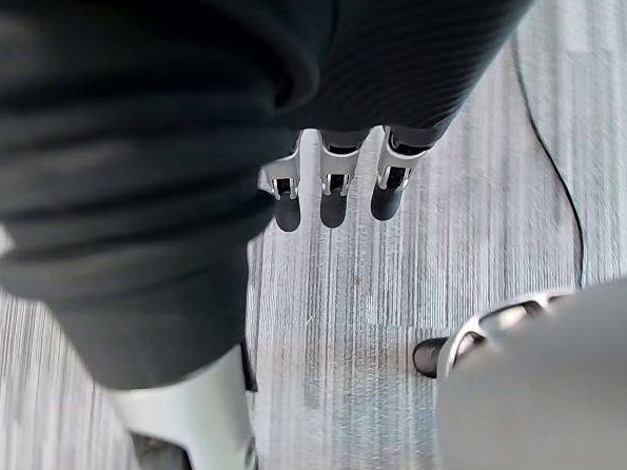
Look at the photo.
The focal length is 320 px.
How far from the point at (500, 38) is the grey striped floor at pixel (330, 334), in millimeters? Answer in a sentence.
The point at (500, 38) lies at a distance from the grey striped floor at pixel (330, 334) of about 561 mm.
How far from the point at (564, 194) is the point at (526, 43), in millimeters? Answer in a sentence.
The point at (564, 194) lies at a distance from the point at (526, 43) of about 268 mm.
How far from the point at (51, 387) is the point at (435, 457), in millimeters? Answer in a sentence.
The point at (51, 387) lies at a distance from the point at (435, 457) of about 886 mm.
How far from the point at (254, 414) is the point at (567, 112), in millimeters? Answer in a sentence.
The point at (254, 414) lies at a distance from the point at (567, 112) of about 763 mm.
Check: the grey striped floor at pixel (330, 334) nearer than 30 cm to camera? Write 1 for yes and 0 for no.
0
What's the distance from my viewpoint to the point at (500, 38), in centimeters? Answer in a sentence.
The point at (500, 38) is at a depth of 7.0 cm.
